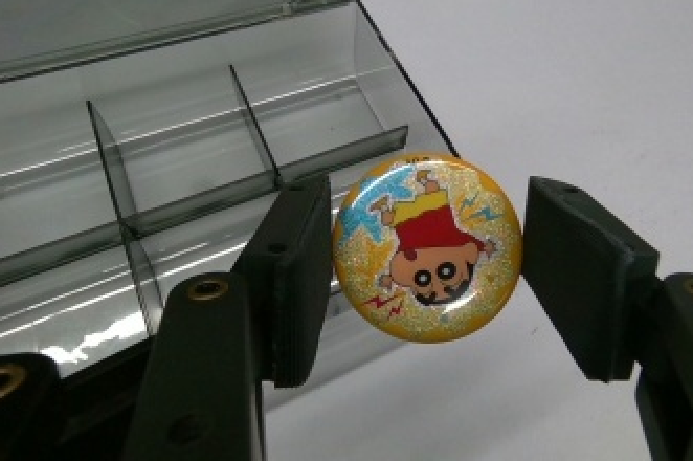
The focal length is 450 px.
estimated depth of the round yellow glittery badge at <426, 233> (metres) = 0.097
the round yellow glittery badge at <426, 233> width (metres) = 0.041
